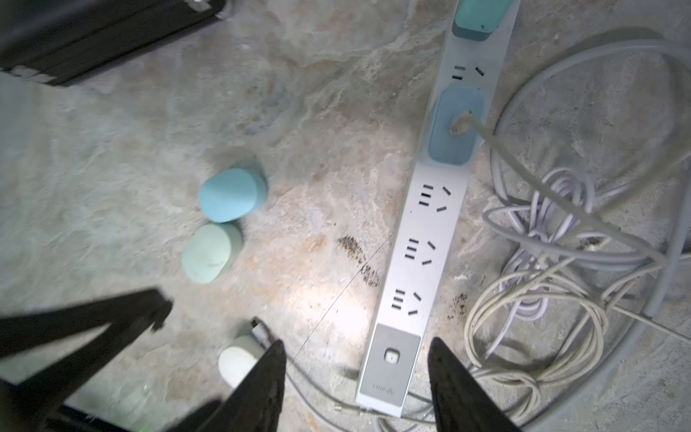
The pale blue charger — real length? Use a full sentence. The longest side of the pale blue charger is approximately 61 millimetres.
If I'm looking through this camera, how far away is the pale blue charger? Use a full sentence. The range from the camera to the pale blue charger is 216 millimetres.
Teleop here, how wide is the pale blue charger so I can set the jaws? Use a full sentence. The span of the pale blue charger from edge to edge is 40 millimetres.
